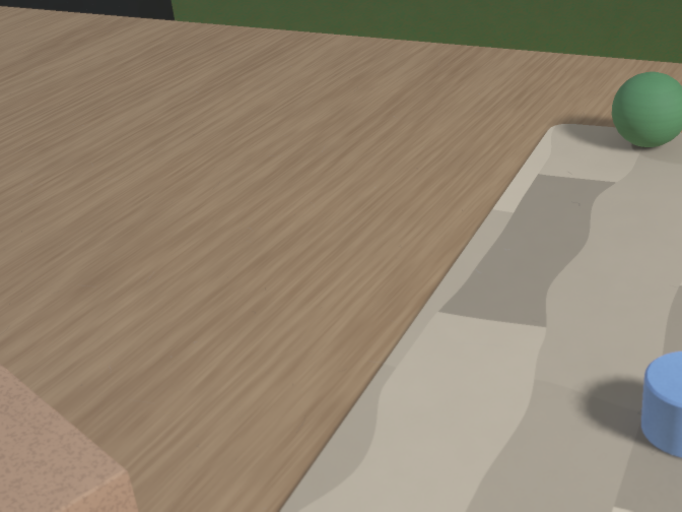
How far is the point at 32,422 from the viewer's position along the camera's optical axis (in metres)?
0.364

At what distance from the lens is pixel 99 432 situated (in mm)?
393

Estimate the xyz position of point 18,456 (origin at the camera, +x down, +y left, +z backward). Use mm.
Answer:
(70, 113, -347)

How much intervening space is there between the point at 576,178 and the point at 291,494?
275 millimetres

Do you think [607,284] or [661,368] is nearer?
[661,368]

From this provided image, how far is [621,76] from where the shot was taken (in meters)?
0.681

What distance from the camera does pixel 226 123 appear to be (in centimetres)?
67.4

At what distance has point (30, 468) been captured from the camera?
34.1 cm

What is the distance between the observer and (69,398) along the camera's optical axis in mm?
415

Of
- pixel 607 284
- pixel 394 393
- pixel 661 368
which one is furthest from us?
pixel 607 284

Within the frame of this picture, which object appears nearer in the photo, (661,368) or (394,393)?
(661,368)

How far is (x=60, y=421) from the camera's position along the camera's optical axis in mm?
363

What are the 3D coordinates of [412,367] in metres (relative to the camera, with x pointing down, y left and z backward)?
(0.046, -0.030, -0.407)

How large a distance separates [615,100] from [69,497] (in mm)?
380

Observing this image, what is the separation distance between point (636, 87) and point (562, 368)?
0.221 meters

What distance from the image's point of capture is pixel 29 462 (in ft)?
1.128

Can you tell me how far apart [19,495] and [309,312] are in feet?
0.540
